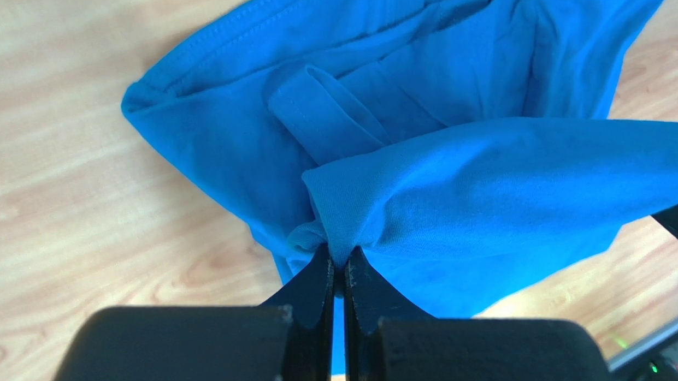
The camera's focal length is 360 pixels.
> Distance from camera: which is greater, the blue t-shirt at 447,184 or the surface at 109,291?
The surface at 109,291.
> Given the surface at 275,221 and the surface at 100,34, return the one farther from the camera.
The surface at 275,221.
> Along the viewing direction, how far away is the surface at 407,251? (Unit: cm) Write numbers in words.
Fifteen centimetres.
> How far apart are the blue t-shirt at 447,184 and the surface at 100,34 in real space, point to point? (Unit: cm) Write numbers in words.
Fifteen centimetres.
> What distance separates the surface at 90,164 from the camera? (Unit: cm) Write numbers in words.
Fifteen centimetres.
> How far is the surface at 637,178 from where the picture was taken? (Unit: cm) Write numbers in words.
Fifteen centimetres.
